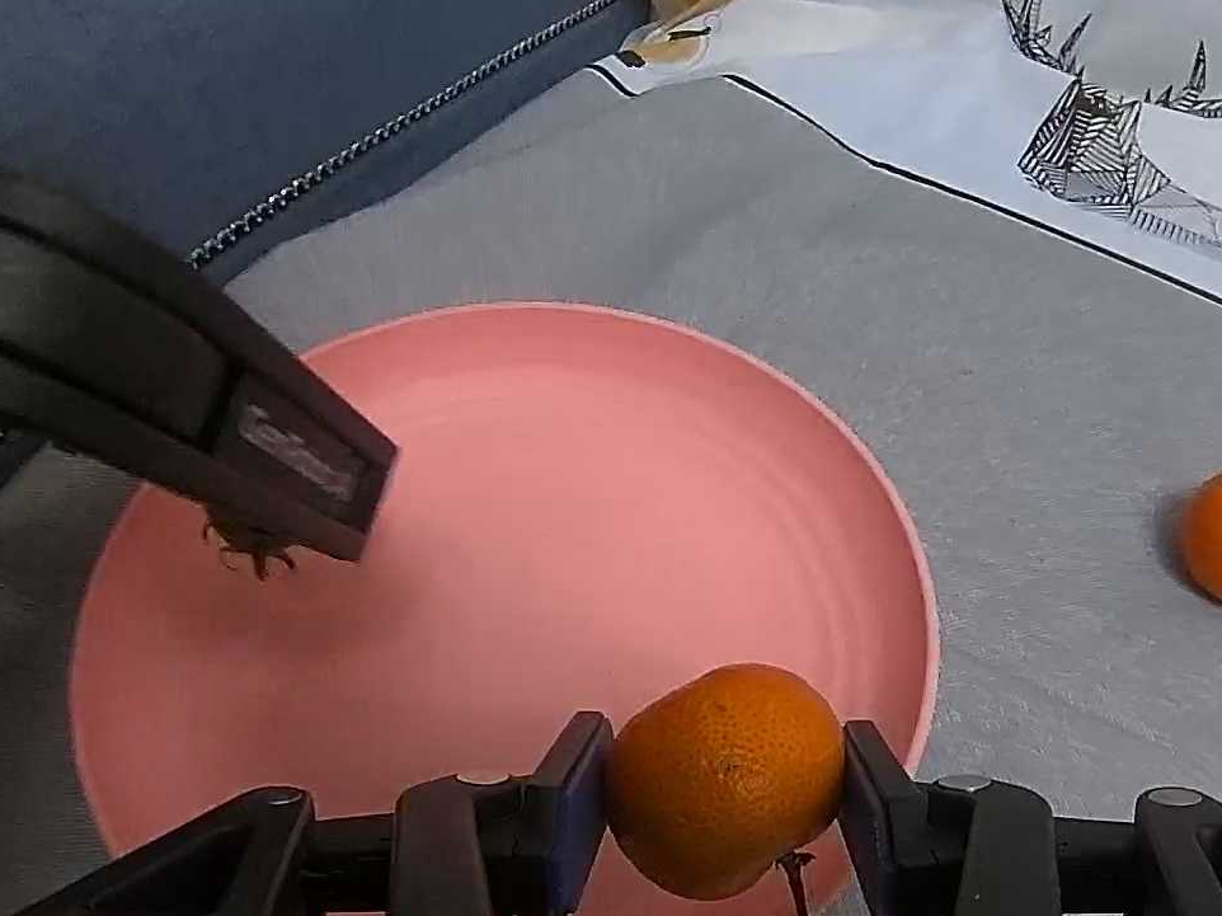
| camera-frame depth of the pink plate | 9.6 inches |
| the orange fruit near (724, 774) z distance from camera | 4.6 inches |
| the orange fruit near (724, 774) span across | 1.3 inches |
